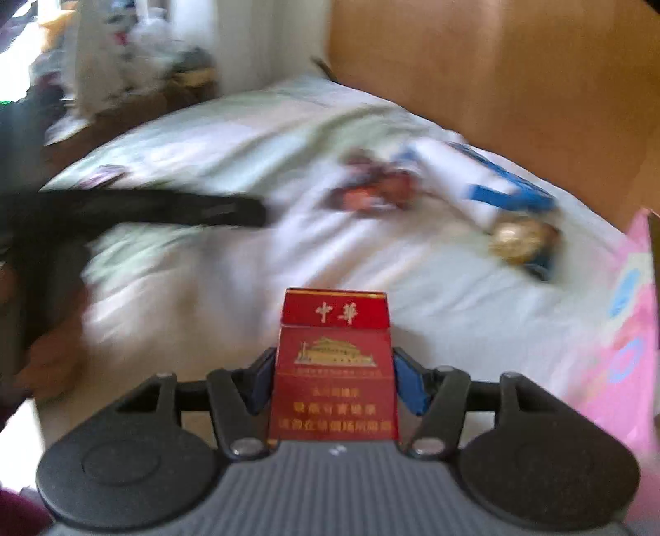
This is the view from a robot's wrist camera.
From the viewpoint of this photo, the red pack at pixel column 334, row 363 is 4.6 in away.
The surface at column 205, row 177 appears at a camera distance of 10.8 in.
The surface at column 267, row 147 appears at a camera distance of 12.4 in.
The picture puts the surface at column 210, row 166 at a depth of 11.1 in.
